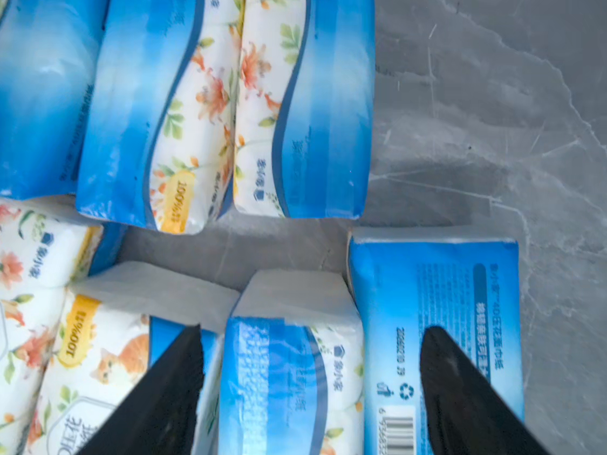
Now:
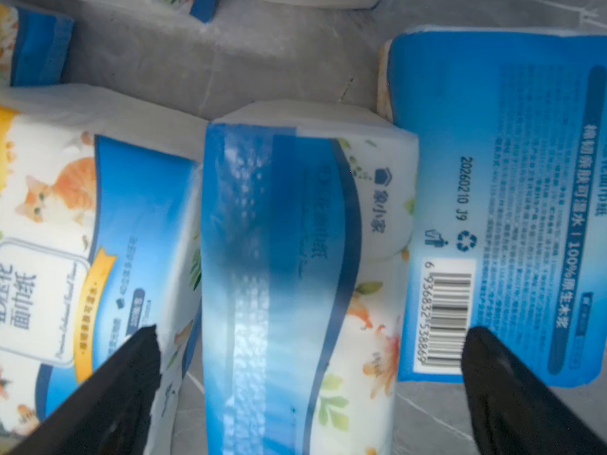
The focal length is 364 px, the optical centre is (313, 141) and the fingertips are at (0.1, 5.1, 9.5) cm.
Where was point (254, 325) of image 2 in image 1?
out of view
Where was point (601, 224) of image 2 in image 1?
[500, 375]
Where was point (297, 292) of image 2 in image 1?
[285, 437]
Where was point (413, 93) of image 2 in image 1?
[362, 283]
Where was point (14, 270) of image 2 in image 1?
[82, 422]
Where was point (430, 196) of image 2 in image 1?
[378, 358]
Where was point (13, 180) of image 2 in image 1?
[92, 352]
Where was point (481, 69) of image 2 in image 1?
[404, 268]
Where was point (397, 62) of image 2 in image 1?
[352, 258]
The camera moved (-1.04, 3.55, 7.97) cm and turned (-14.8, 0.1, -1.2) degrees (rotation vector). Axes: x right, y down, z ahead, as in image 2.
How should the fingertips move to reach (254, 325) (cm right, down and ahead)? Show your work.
In image 1: out of view, so can't triangulate
Depth by eye ≈ 11.0 cm
Right of the camera ≈ -1.8 cm
Down from the camera ≈ 5.2 cm
Offset = (right, down, depth) − fingertips = (-1.8, 5.2, 11.0) − (0.1, 5.1, 9.5) = (-1.9, 0.1, 1.5) cm
If I closed now, would that point be between the fingertips? maybe
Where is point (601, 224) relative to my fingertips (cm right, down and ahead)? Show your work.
In image 1: (500, 375)
Lens distortion: small
Without the rotation = (500, 375) rotated by (14.8, -0.1, 1.2) degrees = (474, 262)
Shift in x = 474 − 601 = -127 px
Pixels from centre = 474 − 313 = 161 px
Depth = (focal length × move right − pixels from centre × move ahead) / shift = (364 × (-1.04) − 161 × 7.97) / (-127) = (-378.56 − 1283.17) / (-127) = -1661.73 / (-127) = 13.1 cm
Right of the camera ≈ 10.4 cm
Down from the camera ≈ 2.8 cm
Offset = (right, down, depth) − fingertips = (10.4, 2.8, 13.1) − (0.1, 5.1, 9.5) = (10.3, -2.3, 3.6) cm
If I closed now, would that point be between the fingertips? no
